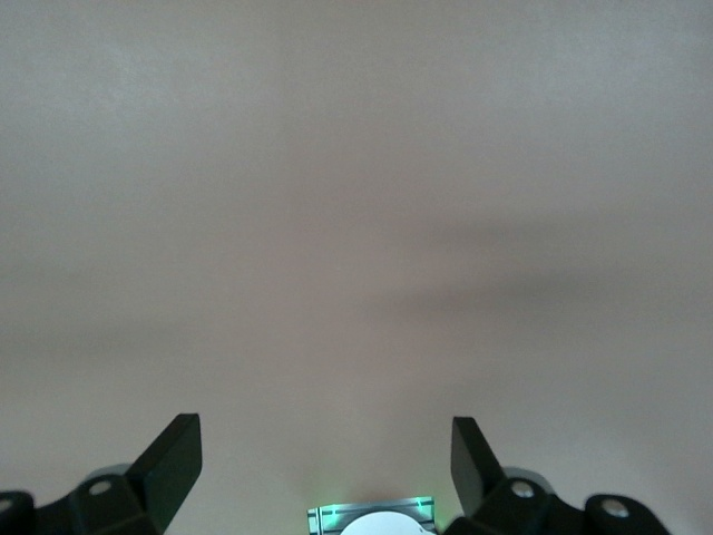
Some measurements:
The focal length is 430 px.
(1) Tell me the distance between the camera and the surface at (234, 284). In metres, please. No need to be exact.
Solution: The camera is 0.54 meters from the surface at (234, 284).
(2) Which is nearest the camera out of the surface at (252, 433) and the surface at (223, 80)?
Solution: The nearer one is the surface at (223, 80).
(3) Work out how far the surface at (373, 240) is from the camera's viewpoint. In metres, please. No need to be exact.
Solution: 0.54 meters from the camera.
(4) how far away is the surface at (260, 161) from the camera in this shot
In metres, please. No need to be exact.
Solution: About 0.50 meters from the camera.
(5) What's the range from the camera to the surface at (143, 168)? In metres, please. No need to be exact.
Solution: The depth is 0.49 meters.
